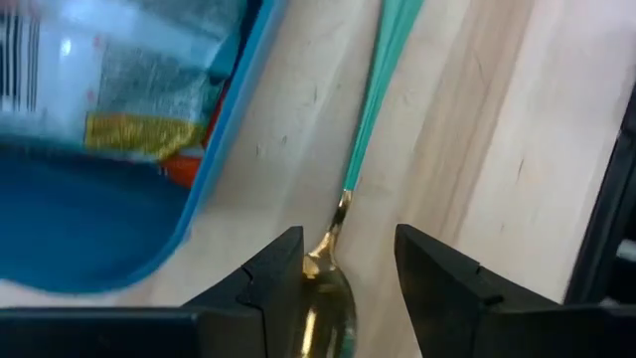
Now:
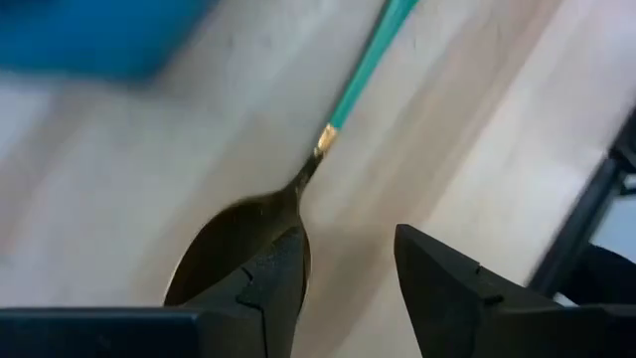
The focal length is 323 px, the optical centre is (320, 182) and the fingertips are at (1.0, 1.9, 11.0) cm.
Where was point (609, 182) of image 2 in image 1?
[631, 160]
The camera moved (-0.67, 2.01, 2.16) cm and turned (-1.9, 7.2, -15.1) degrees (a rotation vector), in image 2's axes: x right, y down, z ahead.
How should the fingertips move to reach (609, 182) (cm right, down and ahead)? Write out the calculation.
Match in image 1: (631, 160)
Lens distortion: small
With the camera's turn undone = (631, 160) rotated by (1.9, -7.2, 15.1) degrees = (558, 221)
Parallax in x = 558 − 609 = -51 px
Pixels from centre = 558 − 320 = 238 px
Depth = (focal length × move right − pixels from centre × move ahead) / parallax = (323 × (-0.67) − 238 × 2.16) / (-51) = (-216.41 − 514.08) / (-51) = -730.49 / (-51) = 14.3 cm
Right of the camera ≈ 13.0 cm
Down from the camera ≈ 0.0 cm
From the fingertips = (right, down, depth) − fingertips = (13.0, 0.0, 14.3) − (1.0, 1.9, 11.0) = (12.0, -1.9, 3.3) cm
Between the fingers? no
